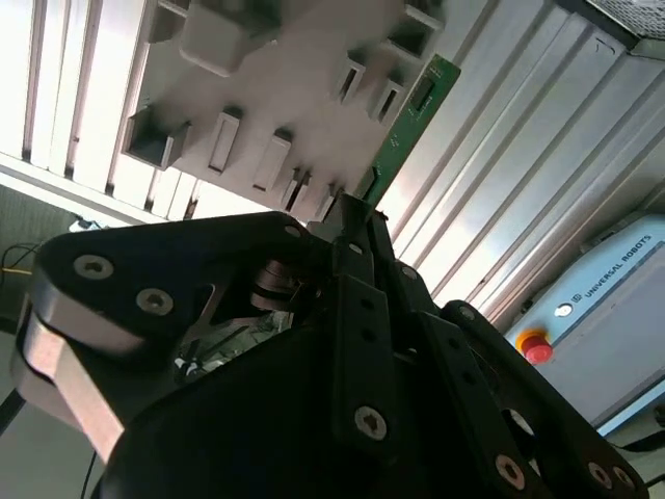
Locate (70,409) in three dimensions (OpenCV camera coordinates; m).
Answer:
(-0.051, 0.032, 0.080)

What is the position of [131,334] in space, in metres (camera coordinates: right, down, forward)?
(-0.033, 0.015, 0.068)

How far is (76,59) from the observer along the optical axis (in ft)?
1.134

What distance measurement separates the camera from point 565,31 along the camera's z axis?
325 mm

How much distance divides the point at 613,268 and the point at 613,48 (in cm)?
20.1

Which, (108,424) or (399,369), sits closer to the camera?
(108,424)

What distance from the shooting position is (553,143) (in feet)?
1.226

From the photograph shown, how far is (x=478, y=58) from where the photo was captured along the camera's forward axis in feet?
1.109

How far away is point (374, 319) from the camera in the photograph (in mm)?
91

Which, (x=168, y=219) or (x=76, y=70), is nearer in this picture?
(x=76, y=70)

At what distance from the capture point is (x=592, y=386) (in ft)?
1.639

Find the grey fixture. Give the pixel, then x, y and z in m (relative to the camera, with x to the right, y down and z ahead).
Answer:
(302,62), at (-0.023, -0.151, 0.337)

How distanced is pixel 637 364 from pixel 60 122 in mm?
672

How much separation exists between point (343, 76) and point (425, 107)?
0.187m

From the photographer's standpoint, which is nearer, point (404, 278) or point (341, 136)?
point (404, 278)

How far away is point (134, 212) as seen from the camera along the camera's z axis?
1.386 feet

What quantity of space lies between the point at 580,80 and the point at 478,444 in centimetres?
37.4

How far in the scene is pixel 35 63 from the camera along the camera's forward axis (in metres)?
0.348
